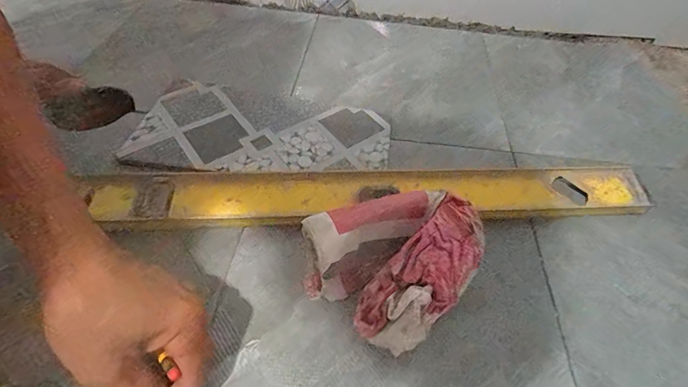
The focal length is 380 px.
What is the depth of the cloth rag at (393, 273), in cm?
31.5
